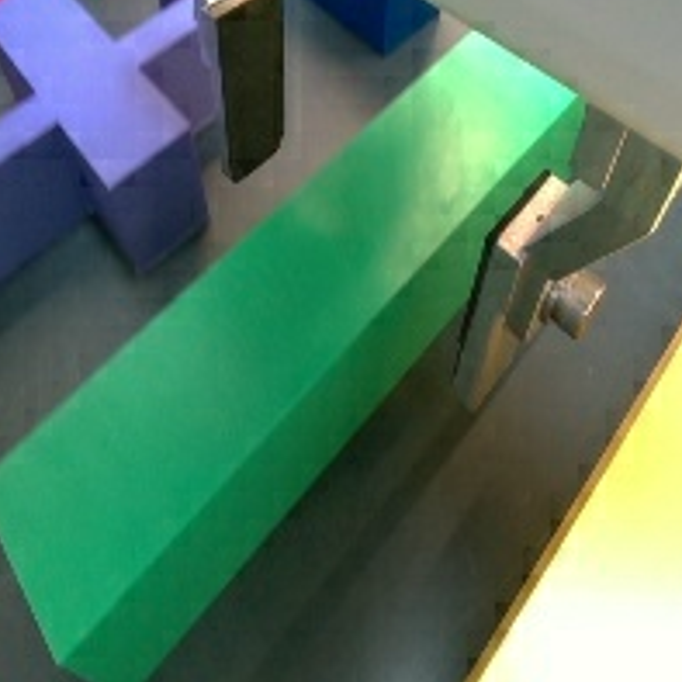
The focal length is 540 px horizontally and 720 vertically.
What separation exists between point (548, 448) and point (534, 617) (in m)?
0.078

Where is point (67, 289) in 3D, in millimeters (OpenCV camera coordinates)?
(-93, -13, 180)

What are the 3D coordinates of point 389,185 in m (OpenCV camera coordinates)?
(0.013, -0.031, 0.147)

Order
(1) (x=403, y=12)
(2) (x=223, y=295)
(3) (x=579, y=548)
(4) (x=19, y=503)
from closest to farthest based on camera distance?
1. (3) (x=579, y=548)
2. (4) (x=19, y=503)
3. (2) (x=223, y=295)
4. (1) (x=403, y=12)

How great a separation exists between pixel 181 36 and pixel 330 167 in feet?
0.264

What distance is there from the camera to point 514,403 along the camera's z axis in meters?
0.160

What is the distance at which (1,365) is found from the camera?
0.166 meters

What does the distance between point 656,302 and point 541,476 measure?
0.210ft

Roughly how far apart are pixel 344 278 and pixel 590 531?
2.72 inches

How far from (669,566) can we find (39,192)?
189 millimetres

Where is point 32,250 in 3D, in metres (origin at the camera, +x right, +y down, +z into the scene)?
(-0.108, -0.024, 0.185)

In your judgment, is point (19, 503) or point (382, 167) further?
point (382, 167)

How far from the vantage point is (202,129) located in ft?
0.704

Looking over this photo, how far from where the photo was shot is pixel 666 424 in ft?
0.316

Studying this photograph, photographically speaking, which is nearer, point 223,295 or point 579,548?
point 579,548

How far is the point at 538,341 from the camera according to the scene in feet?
0.557

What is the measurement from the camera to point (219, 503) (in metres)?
0.113

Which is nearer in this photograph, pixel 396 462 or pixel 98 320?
pixel 396 462

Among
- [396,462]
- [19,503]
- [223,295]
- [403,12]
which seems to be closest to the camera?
[19,503]

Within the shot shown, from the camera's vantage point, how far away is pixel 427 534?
14.3 centimetres

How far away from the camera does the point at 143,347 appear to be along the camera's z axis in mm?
125

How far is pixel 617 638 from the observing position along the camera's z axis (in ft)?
0.264

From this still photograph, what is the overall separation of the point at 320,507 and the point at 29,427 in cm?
8.9
